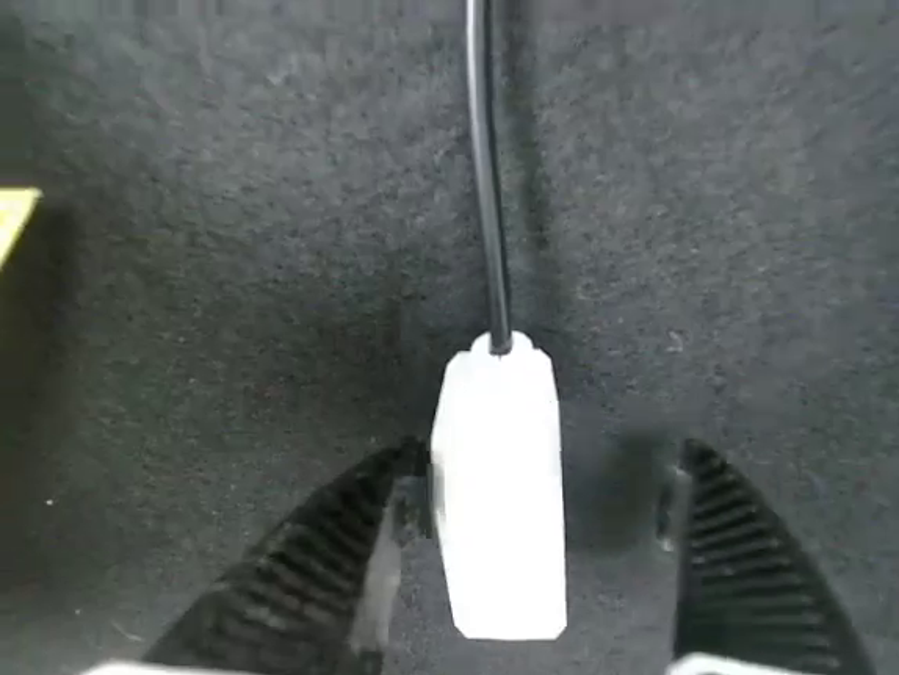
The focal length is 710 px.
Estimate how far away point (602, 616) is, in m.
0.17
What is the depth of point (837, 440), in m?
0.14
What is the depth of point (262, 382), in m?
0.14
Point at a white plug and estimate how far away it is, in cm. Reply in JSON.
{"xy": [498, 484], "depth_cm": 12.1}
